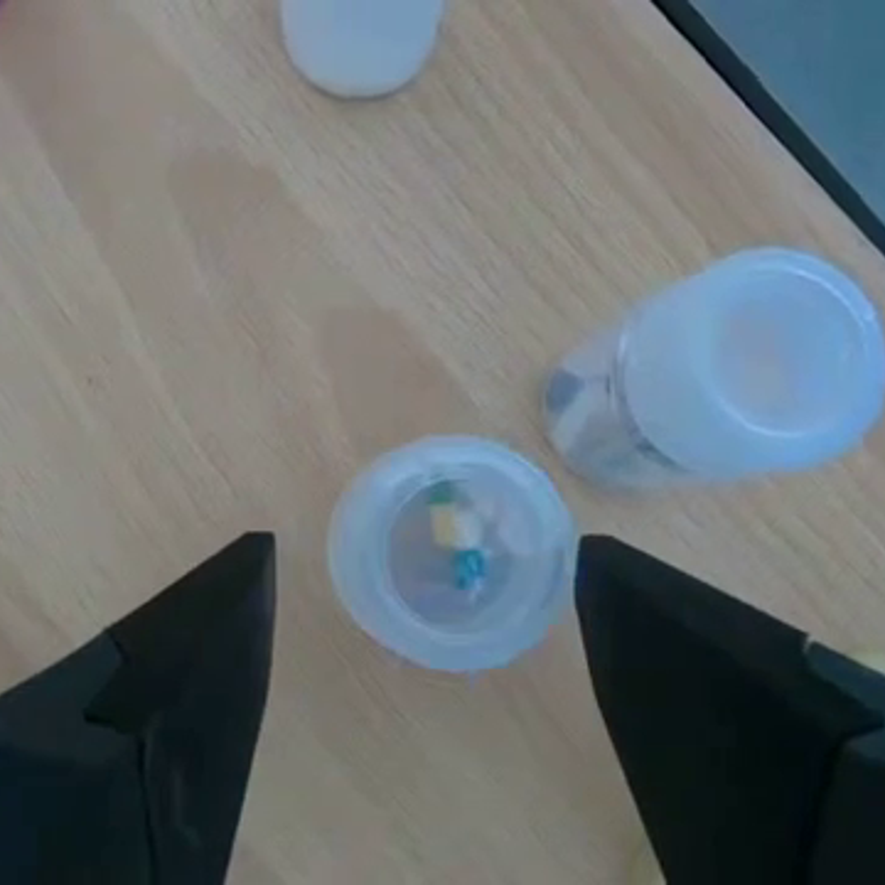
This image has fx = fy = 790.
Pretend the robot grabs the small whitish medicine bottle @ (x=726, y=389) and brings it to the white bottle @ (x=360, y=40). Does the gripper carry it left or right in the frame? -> left
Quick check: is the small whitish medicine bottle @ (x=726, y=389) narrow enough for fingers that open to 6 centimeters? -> yes
